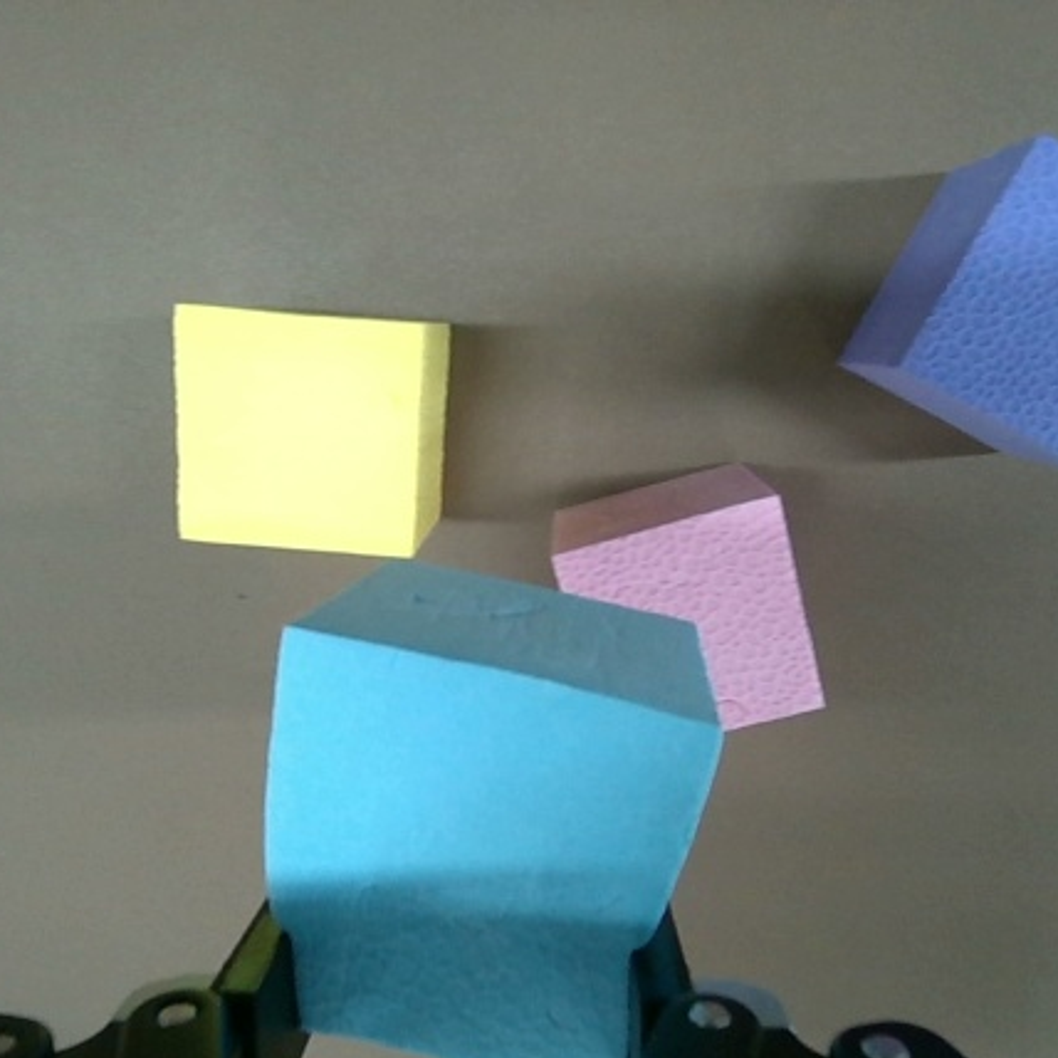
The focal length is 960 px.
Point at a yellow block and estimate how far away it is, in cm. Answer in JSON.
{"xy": [307, 414], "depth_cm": 23.9}
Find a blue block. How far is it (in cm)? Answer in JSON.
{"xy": [1039, 315], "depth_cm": 22.7}
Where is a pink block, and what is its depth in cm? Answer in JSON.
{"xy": [693, 545], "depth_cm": 24.3}
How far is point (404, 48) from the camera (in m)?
0.27
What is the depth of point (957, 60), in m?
0.27
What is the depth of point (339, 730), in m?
0.12
